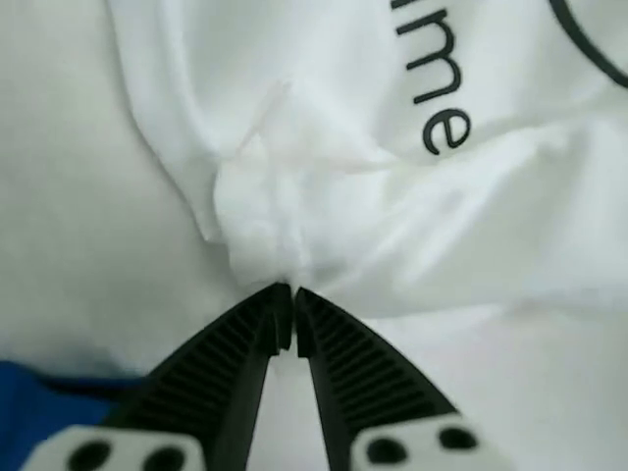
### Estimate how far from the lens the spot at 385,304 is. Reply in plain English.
Along the camera's viewing axis, the spot at 385,304 is 0.137 metres out.

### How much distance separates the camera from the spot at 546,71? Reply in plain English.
The depth of the spot at 546,71 is 0.119 metres.

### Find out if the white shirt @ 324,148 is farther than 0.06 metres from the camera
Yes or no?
Yes.

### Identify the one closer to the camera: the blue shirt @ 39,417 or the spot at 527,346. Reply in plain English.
For the blue shirt @ 39,417 versus the spot at 527,346, closer to the camera is the blue shirt @ 39,417.

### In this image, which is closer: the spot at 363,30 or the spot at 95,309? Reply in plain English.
Between the spot at 363,30 and the spot at 95,309, the lens is nearest to the spot at 363,30.

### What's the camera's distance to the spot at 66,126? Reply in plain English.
The distance between the lens and the spot at 66,126 is 0.115 metres.

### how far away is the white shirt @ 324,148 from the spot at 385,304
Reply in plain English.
The direct distance between the spot at 385,304 and the white shirt @ 324,148 works out to 0.052 metres.

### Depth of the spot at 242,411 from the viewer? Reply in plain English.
The camera is separated from the spot at 242,411 by 0.096 metres.

